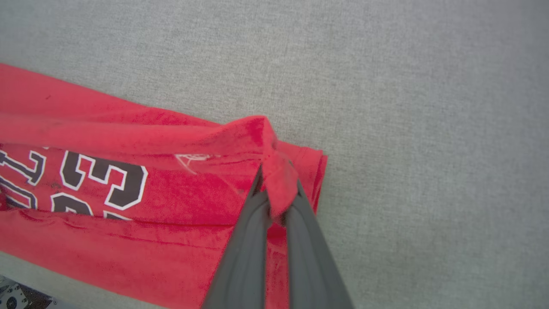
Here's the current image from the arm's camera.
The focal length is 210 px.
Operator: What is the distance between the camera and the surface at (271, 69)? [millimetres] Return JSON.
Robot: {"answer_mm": 181}
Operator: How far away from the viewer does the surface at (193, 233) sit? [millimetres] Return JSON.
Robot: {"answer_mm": 158}
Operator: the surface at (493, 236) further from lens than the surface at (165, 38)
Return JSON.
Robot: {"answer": false}
